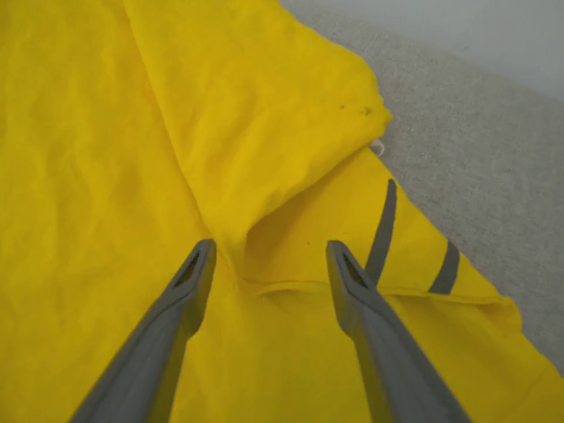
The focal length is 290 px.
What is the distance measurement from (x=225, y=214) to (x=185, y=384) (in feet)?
0.220

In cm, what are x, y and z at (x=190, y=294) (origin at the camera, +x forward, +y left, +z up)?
(8.1, 2.6, -2.4)

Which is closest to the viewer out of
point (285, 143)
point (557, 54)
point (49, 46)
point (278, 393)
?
point (278, 393)

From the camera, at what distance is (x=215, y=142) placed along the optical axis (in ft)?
0.429

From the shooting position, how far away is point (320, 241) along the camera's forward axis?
12.7 cm

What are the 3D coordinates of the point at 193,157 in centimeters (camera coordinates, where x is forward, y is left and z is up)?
(13.0, 4.0, 2.4)

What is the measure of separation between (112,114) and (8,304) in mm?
99

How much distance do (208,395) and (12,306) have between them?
89 millimetres

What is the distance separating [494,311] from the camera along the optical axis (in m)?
0.123

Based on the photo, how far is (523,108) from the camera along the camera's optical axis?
18.6cm

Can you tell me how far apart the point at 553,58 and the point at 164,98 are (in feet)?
1.059

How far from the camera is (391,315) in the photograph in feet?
0.249

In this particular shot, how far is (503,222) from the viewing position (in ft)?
0.492

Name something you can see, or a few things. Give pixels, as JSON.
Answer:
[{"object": "small white tag", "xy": [378, 146]}]

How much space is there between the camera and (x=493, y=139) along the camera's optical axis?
17.1 cm

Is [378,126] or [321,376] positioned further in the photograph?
[378,126]

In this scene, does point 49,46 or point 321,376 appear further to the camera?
point 49,46

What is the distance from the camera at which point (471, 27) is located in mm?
259
